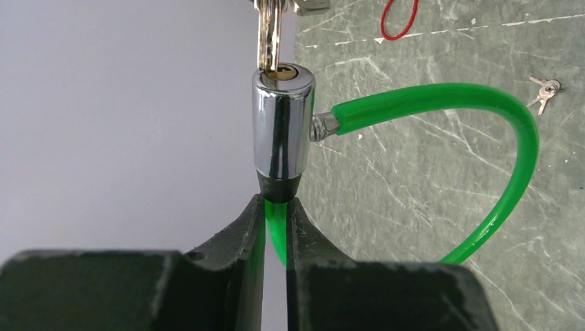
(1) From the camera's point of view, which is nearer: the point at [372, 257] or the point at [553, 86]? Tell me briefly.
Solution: Going with the point at [553, 86].
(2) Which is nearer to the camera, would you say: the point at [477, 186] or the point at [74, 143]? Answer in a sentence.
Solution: It's the point at [477, 186].
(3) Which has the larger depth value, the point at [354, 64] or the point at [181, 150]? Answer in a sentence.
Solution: The point at [181, 150] is more distant.
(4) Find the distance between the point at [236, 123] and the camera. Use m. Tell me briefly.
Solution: Close to 0.742 m.
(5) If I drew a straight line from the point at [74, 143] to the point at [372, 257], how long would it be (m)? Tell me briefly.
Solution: ~0.629 m
